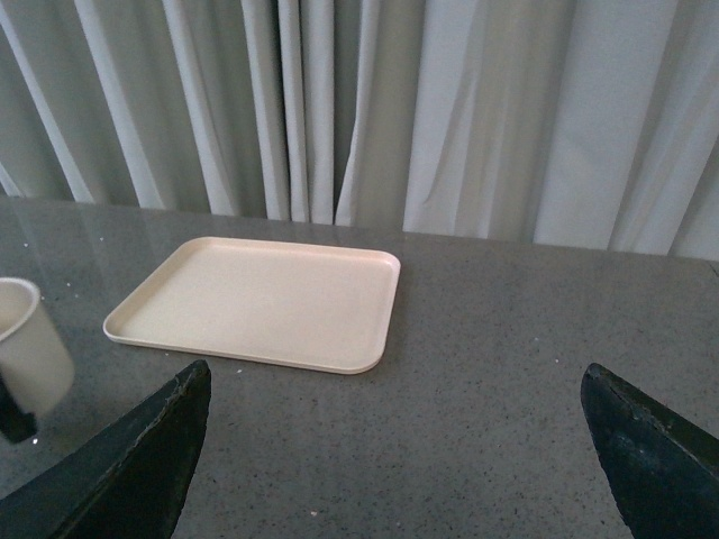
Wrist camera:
- the mug sideways correction: Left by 9.4 in
